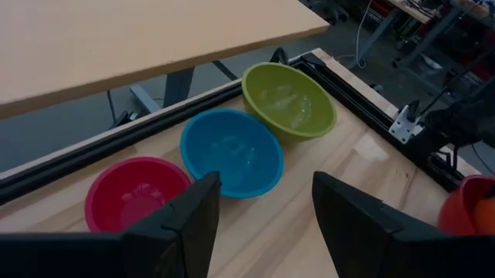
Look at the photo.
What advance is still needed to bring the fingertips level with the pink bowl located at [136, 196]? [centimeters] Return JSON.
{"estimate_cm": 19}
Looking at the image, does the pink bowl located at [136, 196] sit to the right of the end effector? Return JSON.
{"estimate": false}
